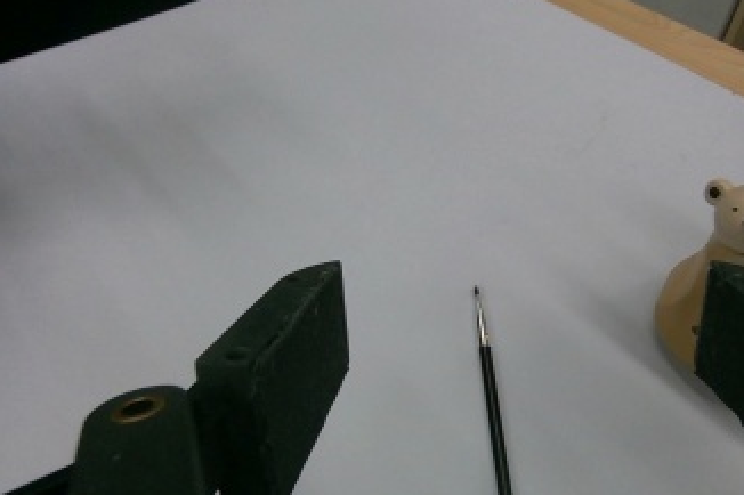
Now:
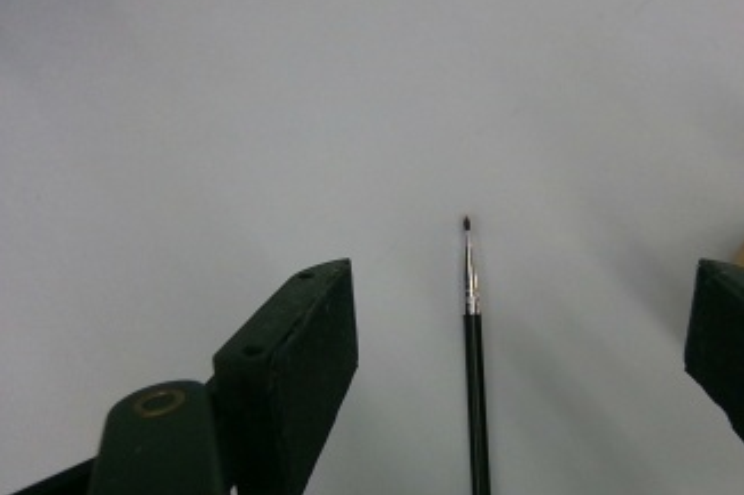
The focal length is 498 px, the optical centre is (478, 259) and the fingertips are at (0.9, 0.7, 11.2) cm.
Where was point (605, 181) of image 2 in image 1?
[569, 259]
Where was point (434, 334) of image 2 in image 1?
[458, 368]
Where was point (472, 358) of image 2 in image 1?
[487, 377]
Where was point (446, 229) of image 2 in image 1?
[462, 297]
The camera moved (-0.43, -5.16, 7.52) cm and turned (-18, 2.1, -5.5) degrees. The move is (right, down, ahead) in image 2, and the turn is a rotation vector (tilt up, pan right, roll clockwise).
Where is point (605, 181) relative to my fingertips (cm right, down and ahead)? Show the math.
Same point in image 1: (569, 259)
Lens distortion: small
Without the rotation = (569, 259) rotated by (18, -2.1, 5.5) degrees = (561, 106)
Disparity in y = 106 - 181 = -75 px
Pixels from centre = 106 - 259 = -153 px
Depth = (focal length · move down - pixels from centre · move ahead) / disparity = (498 · (-5.16) - (-153) · 7.52) / (-75) = (-2569.68 - (-1150.56)) / (-75) = -1419.12 / (-75) = 18.9 cm
Right of the camera = (x - centre x) · depth / focal length = (605 - 478) · 18.9 / 498 = 4.8 cm
Down from the camera = (y - centre y) · depth / focal length = (181 - 259) · 18.9 / 498 = -3.0 cm
Offset = (right, down, depth) - fingertips = (4.8, -3.0, 18.9) - (0.9, 0.7, 11.2) = (3.9, -3.7, 7.7) cm
Would the fingertips close on that exact spot? no
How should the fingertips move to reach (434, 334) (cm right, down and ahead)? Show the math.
Same point in image 1: (458, 368)
Lens distortion: small
Without the rotation = (458, 368) rotated by (18, -2.1, 5.5) degrees = (437, 207)
Disparity in y = 207 - 334 = -127 px
Pixels from centre = 207 - 259 = -52 px
Depth = (focal length · move down - pixels from centre · move ahead) / disparity = (498 · (-5.16) - (-52) · 7.52) / (-127) = (-2569.68 - (-391.04)) / (-127) = -2178.64 / (-127) = 17.2 cm
Right of the camera = (x - centre x) · depth / focal length = (434 - 478) · 17.2 / 498 = -1.5 cm
Down from the camera = (y - centre y) · depth / focal length = (334 - 259) · 17.2 / 498 = 2.6 cm
Offset = (right, down, depth) - fingertips = (-1.5, 2.6, 17.2) - (0.9, 0.7, 11.2) = (-2.4, 1.9, 6.0) cm
Would the fingertips close on that exact spot? no
